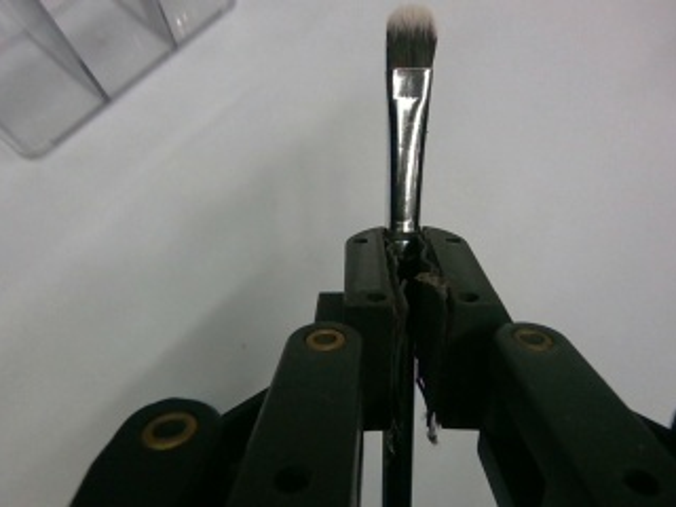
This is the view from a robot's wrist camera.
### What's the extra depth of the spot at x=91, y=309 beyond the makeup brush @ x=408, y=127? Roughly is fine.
0.10 metres

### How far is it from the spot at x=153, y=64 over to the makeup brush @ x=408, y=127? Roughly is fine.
0.18 metres

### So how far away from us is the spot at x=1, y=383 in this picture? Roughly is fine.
0.18 metres

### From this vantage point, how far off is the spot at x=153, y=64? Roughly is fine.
0.22 metres

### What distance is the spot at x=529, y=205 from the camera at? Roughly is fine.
0.21 metres

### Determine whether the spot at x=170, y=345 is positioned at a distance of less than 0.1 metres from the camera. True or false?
false

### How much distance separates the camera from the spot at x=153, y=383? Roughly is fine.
0.18 metres

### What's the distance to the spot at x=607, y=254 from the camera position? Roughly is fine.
0.20 metres

